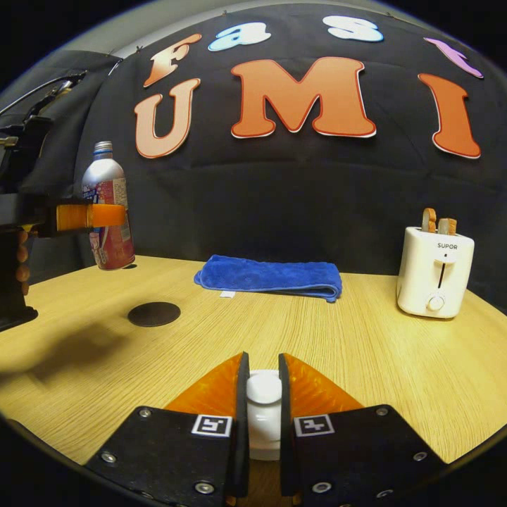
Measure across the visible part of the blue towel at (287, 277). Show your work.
Actual span ≈ 32.1 cm
Endpoints: (203, 268), (341, 283)
Span in the image = sqrt((341 - 203)^2 + (283 - 268)^2) = 139 px
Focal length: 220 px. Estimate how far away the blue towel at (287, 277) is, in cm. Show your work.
Distance from the camera = focal length * actual span / span in the image = 220 * 32.1 / 139 = 50.8 cm
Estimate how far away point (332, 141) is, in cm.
43.9
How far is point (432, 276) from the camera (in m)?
0.28
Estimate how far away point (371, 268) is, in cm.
53.6
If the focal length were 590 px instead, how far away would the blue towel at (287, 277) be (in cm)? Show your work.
Distance from the camera = focal length * actual span / span in the image = 590 * 32.1 / 139 = 136.3 cm
